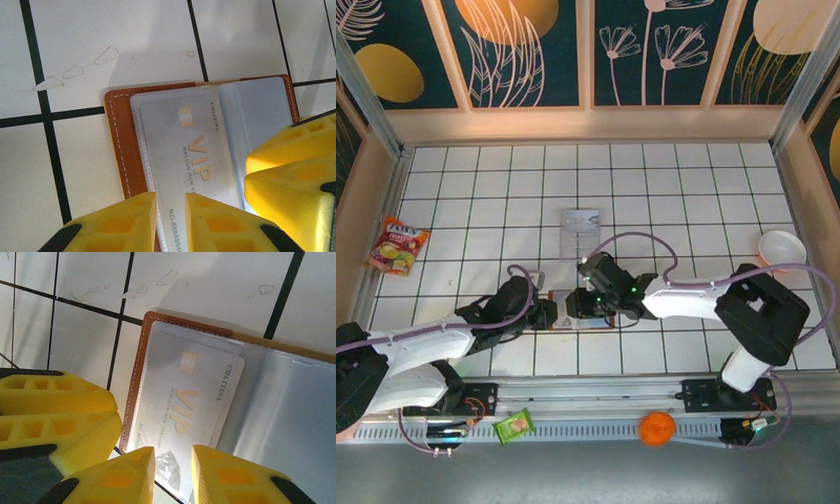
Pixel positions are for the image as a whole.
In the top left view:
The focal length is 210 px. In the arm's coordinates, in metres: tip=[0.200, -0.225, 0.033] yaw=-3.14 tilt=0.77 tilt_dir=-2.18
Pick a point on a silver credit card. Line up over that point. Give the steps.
Silver credit card: pixel (184, 152)
Going straight down, the gripper lands at: (147, 194)
Gap right in the picture: about 0.018 m
Gap up in the picture: about 0.023 m
Picture right, in the arm's axes = (cos(yaw), sin(yaw)) = (cos(-3.14), sin(-3.14)) = (-1.000, -0.002)
Picture up, in the arm's axes = (-sin(yaw), cos(yaw)) = (0.002, -1.000)
Move = gap right * picture right + gap up * picture up = 0.018 * (-1.000, -0.002) + 0.023 * (0.002, -1.000) = (-0.018, -0.023) m
Target = tip + move = (0.200, -0.225) + (-0.018, -0.023) = (0.182, -0.248) m
Length of the move = sqrt((-0.018)^2 + (-0.023)^2) = 0.029 m
Already lined up (within 0.02 m)? 0.029 >= 0.02, so no
